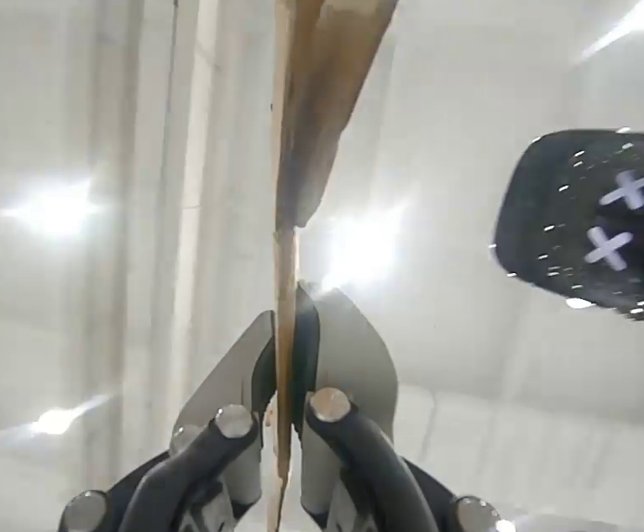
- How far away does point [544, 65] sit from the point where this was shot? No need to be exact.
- About 309 centimeters.
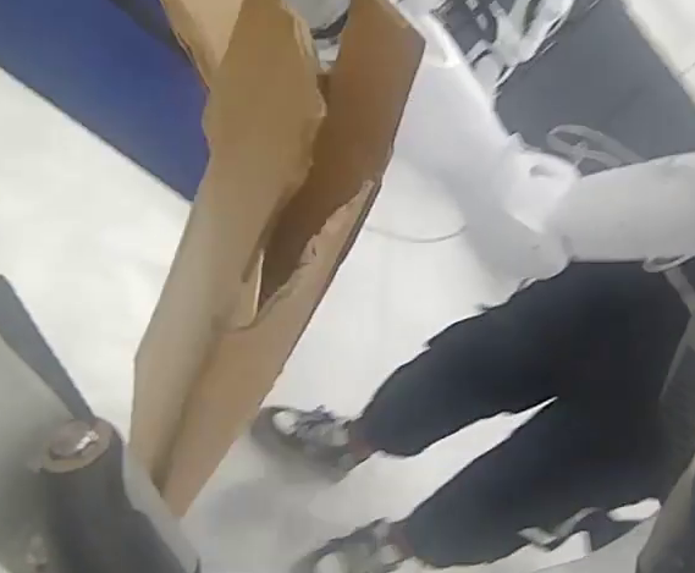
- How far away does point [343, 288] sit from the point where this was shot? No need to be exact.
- About 217 centimeters.
